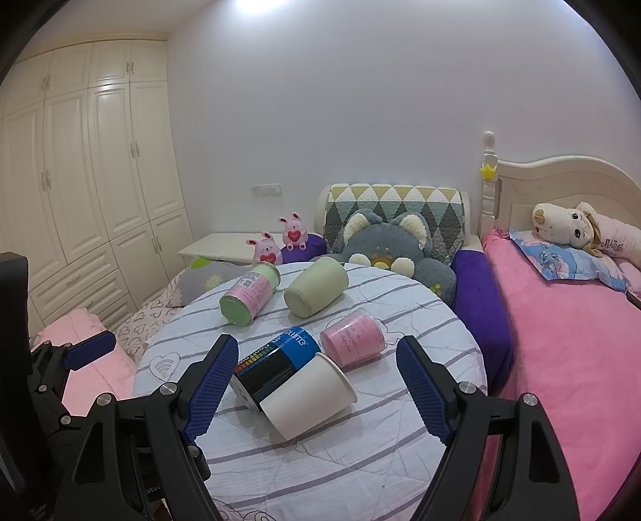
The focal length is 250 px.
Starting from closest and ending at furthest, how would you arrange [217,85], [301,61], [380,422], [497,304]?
[380,422] → [497,304] → [301,61] → [217,85]

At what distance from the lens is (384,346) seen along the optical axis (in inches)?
11.78

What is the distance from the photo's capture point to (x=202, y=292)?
45.64 inches

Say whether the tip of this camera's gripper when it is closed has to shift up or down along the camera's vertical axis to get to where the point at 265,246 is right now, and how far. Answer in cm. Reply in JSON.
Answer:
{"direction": "up", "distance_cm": 13.3}

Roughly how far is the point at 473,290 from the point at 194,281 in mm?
1276

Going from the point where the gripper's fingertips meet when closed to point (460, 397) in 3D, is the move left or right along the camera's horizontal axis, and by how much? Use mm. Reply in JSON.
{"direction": "right", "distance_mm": 48}

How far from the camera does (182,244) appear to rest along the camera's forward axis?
189.0 cm

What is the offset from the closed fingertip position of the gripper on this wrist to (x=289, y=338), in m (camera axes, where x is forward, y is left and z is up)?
(0.157, 0.034, -0.039)

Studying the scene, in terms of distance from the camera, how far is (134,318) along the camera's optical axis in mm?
1155

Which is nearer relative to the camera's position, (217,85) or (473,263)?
(473,263)

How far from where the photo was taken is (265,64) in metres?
1.03

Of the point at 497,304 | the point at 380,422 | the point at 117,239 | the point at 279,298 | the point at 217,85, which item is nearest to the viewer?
the point at 380,422

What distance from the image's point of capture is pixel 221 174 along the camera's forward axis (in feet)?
5.05

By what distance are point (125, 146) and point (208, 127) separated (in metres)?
0.68

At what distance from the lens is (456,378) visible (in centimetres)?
25.3

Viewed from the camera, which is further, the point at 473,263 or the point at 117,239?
the point at 117,239

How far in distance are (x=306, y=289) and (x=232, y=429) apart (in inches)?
9.38

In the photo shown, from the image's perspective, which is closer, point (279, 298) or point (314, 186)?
point (279, 298)

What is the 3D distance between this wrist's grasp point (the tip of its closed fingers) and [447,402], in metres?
0.08

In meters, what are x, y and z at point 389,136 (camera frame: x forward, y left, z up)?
(1.006, -0.345, 0.651)

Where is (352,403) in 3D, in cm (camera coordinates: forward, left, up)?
(25.2, -4.1, -14.7)

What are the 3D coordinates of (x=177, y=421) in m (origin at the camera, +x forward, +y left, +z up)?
(0.061, 0.046, -0.048)

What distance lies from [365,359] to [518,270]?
0.78 meters

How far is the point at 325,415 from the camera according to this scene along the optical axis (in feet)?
0.71

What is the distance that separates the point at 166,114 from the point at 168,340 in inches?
80.06

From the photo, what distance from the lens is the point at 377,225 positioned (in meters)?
0.96

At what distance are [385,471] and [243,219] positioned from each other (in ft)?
5.51
